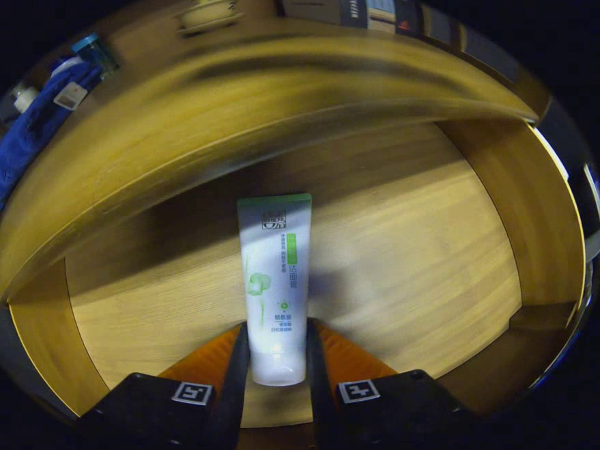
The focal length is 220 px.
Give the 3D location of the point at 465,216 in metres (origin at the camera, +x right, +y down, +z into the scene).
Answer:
(0.142, -0.011, 0.152)

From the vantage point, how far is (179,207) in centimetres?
15.8

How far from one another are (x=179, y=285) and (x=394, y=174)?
19.4cm

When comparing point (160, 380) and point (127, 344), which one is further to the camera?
point (127, 344)

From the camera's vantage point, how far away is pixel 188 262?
15.3 cm

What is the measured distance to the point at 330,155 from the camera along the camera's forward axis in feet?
0.522

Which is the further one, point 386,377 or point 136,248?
point 136,248

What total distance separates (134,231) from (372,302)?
8.15 inches

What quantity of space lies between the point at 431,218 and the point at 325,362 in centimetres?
13.7

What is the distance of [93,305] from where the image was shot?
150mm

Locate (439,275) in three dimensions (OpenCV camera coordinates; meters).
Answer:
(0.111, 0.043, 0.148)

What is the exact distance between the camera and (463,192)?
0.154 m

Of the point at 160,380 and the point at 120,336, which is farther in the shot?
the point at 120,336

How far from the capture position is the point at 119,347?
14.6 cm

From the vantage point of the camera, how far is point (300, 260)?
0.131 meters

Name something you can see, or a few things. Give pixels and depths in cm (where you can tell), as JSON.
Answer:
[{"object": "pale lidded dish", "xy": [208, 15]}, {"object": "blue cap", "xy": [84, 42]}, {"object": "blue cloth", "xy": [31, 136]}, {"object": "open wooden drawer", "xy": [416, 259], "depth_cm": 15.0}]

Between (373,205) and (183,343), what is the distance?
0.200 metres

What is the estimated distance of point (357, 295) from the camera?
14.9 centimetres
